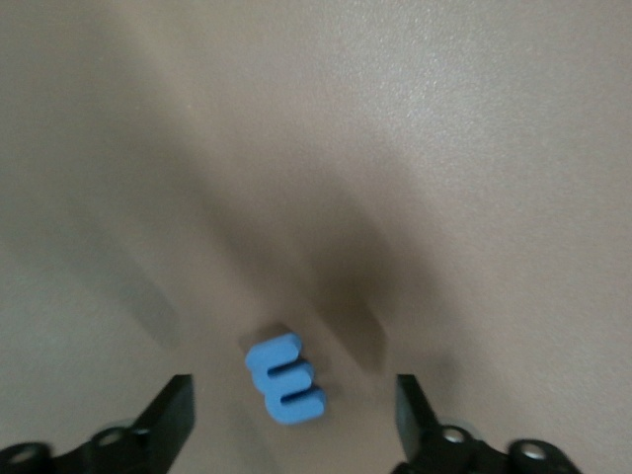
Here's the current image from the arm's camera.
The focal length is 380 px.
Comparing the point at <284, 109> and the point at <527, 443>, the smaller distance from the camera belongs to the point at <527, 443>.
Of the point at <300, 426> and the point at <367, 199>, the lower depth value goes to the point at <367, 199>.
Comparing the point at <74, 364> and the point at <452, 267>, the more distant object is the point at <74, 364>.
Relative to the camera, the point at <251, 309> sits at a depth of 16.2 cm.
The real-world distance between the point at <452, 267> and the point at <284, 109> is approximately 8.8 cm.
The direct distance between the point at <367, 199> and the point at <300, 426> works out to 10.6 cm.
